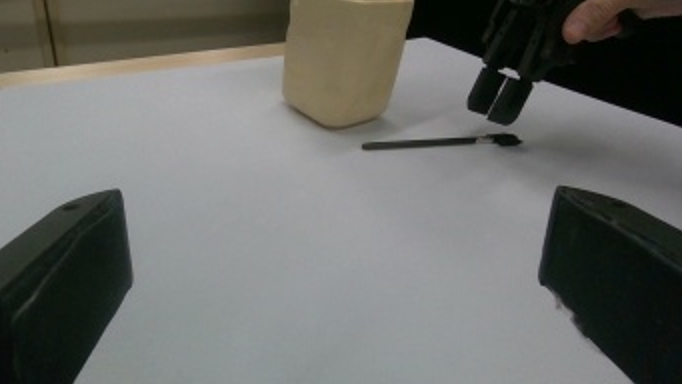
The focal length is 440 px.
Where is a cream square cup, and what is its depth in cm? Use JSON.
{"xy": [349, 19], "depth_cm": 32.8}
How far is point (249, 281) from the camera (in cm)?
22.5
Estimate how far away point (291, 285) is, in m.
0.226
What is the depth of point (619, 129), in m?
0.469
